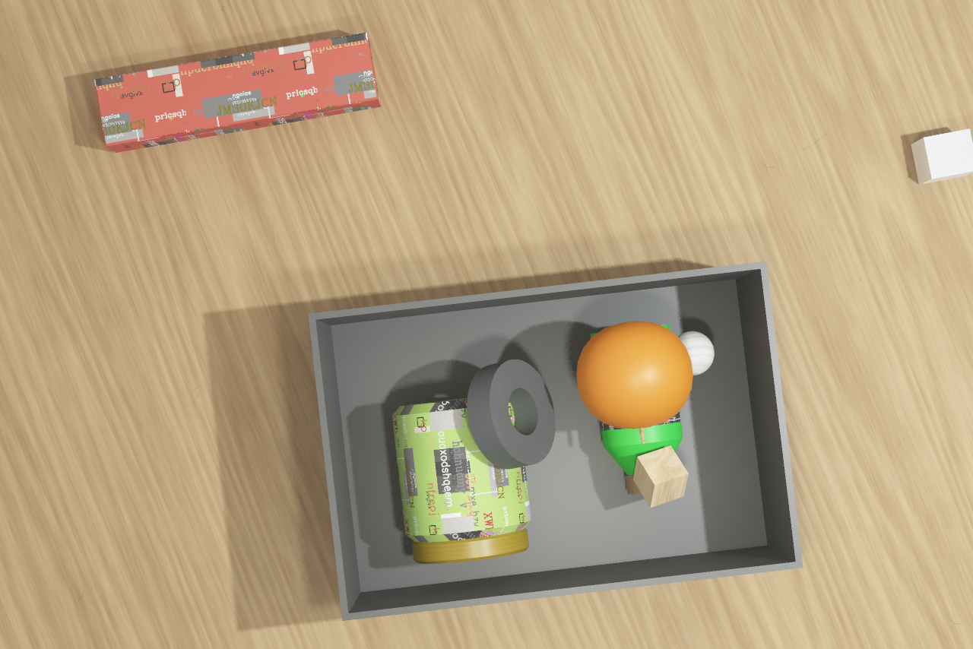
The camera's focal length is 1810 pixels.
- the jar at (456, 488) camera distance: 1.20 m.
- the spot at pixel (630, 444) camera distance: 1.24 m.
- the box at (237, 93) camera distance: 1.26 m.
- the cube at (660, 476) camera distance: 1.21 m.
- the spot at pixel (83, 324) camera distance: 1.29 m.
